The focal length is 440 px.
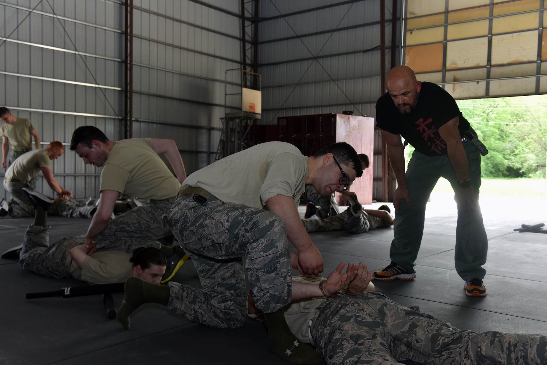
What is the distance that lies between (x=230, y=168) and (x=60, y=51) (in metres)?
12.8

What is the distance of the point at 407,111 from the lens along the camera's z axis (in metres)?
3.31

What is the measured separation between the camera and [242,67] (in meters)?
18.4

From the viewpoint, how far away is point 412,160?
3.82m

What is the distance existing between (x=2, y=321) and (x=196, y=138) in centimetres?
1459

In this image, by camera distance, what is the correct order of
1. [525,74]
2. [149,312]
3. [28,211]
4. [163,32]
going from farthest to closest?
[163,32] → [525,74] → [28,211] → [149,312]

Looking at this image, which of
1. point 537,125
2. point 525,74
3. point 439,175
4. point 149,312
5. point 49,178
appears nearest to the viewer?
point 149,312

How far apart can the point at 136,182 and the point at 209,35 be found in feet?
48.6

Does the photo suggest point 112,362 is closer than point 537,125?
Yes

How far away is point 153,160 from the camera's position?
151 inches

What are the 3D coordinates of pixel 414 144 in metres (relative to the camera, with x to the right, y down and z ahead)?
(1.18, -0.31, 3.63)

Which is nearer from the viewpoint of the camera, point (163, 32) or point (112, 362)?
point (112, 362)

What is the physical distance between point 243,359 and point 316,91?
51.3ft

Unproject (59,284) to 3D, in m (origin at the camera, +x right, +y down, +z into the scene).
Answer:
(-1.79, 0.85, 3.66)

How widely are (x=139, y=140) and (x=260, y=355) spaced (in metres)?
2.40

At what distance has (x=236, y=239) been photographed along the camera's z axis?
223 cm

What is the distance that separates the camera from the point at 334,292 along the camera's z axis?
87.7 inches

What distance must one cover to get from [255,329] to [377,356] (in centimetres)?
105

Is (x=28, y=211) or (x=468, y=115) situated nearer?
(x=28, y=211)

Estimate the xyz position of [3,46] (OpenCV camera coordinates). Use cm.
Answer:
(-733, -369, 1185)

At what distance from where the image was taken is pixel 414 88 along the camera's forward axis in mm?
3225

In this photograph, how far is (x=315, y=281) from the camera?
245cm

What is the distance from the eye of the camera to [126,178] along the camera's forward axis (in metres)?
3.54
